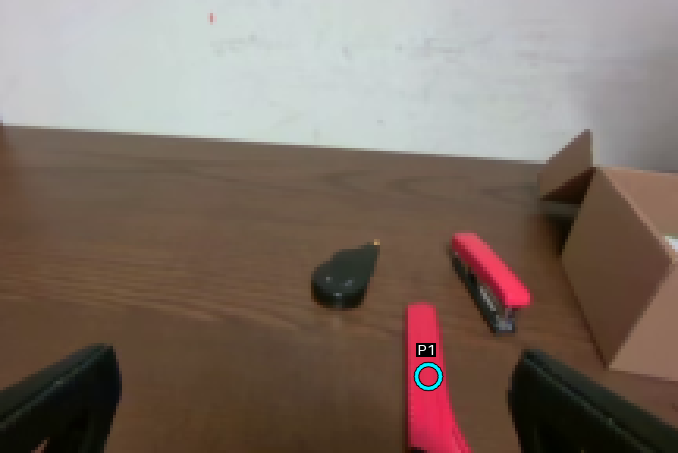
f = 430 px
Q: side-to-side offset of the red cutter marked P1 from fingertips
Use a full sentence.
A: Taken left-right from the claw, the red cutter marked P1 is located 0.074 m to the right.
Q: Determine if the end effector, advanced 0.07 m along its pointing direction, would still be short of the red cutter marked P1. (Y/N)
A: Y
